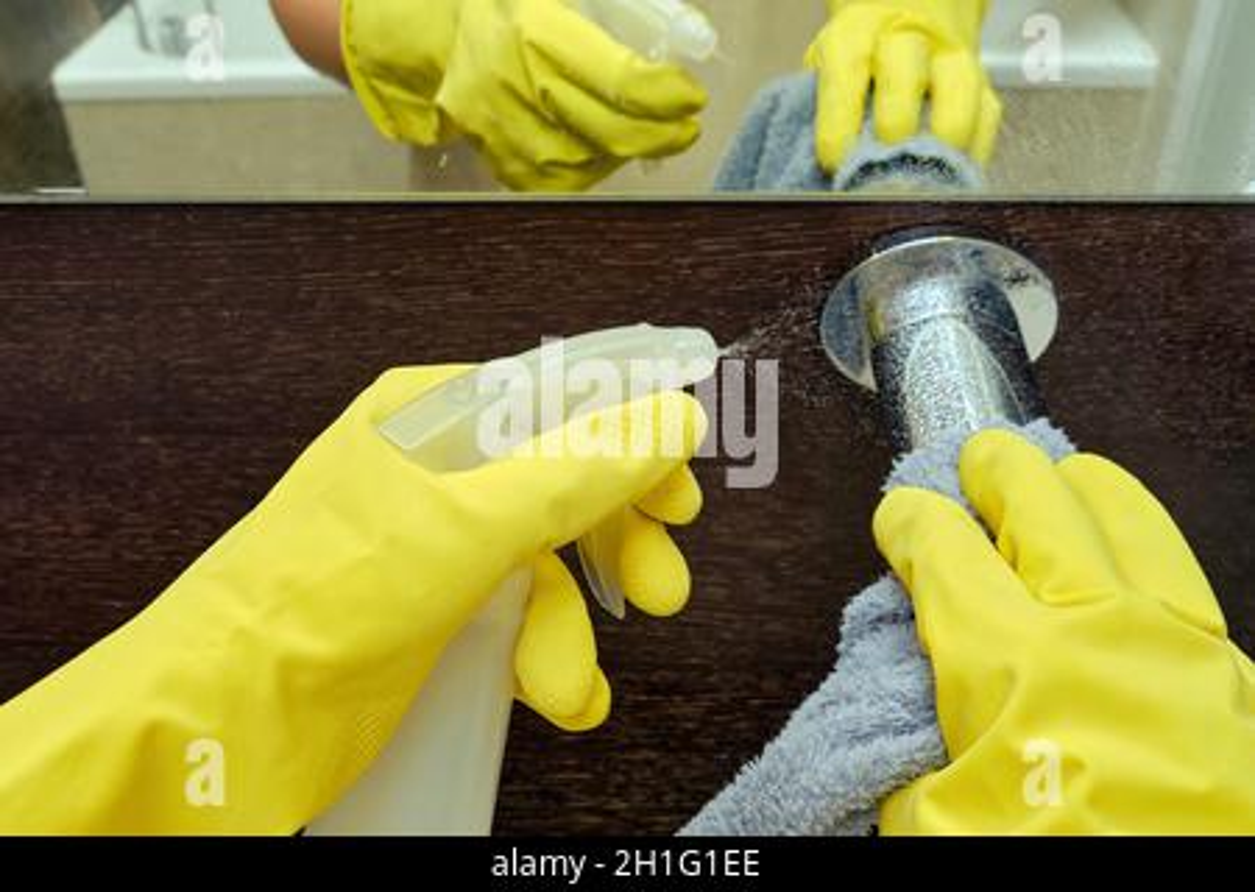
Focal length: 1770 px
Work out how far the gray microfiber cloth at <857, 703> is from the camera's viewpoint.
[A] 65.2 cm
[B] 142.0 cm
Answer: A
